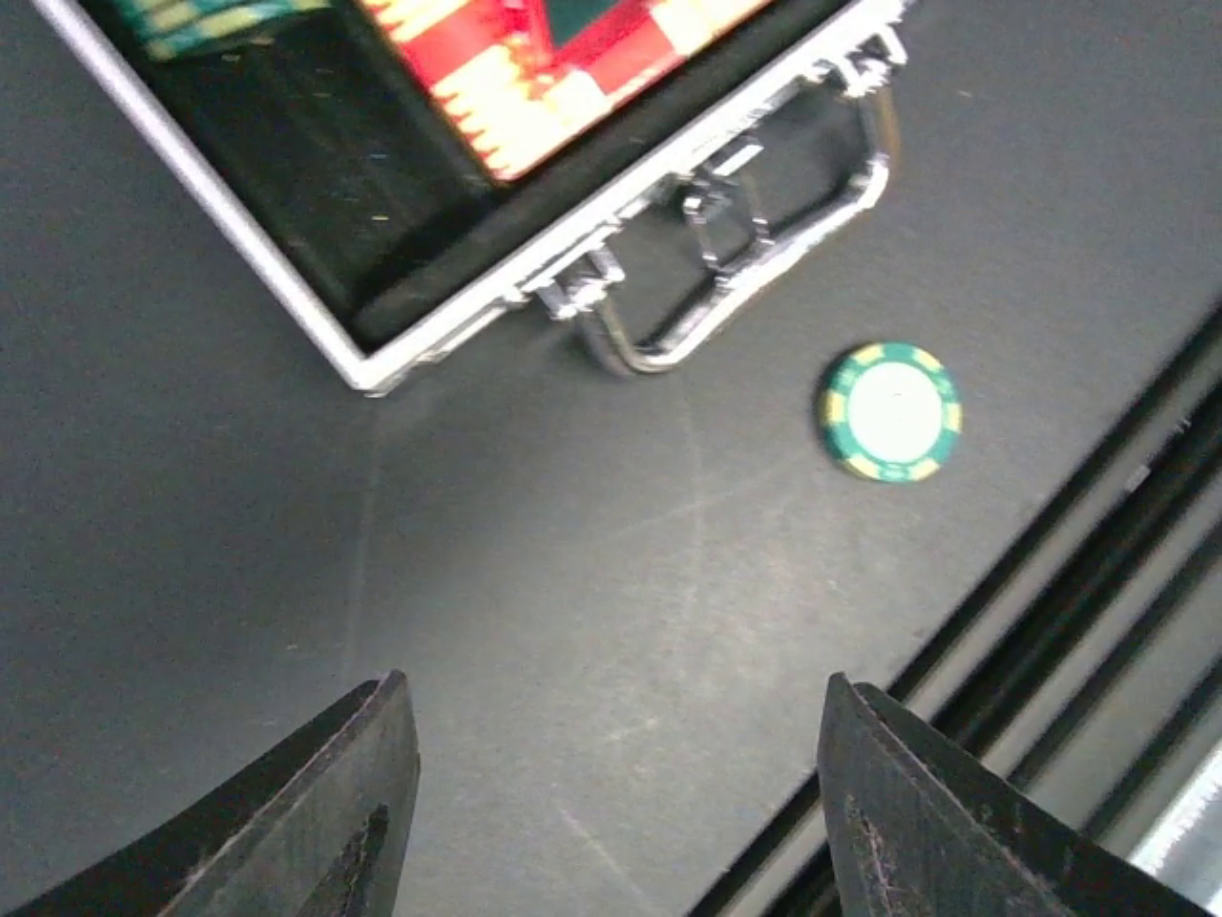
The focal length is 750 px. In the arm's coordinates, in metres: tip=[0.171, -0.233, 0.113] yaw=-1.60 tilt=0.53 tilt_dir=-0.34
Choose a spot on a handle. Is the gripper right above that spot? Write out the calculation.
Handle: at (764, 249)
Going straight down, the gripper lands at: (552, 610)
Gap right in the image ~ 0.057 m
Gap up in the image ~ 0.099 m
Image right, in the arm's axes = (cos(yaw), sin(yaw)) = (cos(-1.60), sin(-1.60)) = (-0.029, -1.000)
Image up, in the arm's axes = (-sin(yaw), cos(yaw)) = (1.000, -0.029)
Move = gap right * image right + gap up * image up = 0.057 * (-0.029, -1.000) + 0.099 * (1.000, -0.029) = (0.097, -0.060) m
Goal = tip + move = (0.171, -0.233) + (0.097, -0.060) = (0.268, -0.293) m
Distance to move = sqrt(0.097**2 + (-0.060)**2) = 0.114 m
Lined up (within 0.02 m)? 0.114 >= 0.02, so no
